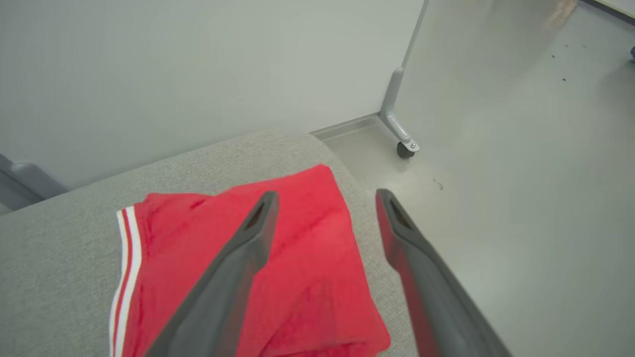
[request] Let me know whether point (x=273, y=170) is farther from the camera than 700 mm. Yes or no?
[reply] no
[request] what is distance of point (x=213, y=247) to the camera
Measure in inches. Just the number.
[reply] 8.7
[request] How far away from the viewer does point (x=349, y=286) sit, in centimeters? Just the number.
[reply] 23.8
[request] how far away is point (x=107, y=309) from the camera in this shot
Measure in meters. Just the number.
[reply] 0.218
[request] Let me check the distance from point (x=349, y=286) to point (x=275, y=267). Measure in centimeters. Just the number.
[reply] 7.4
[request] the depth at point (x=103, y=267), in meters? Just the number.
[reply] 0.239
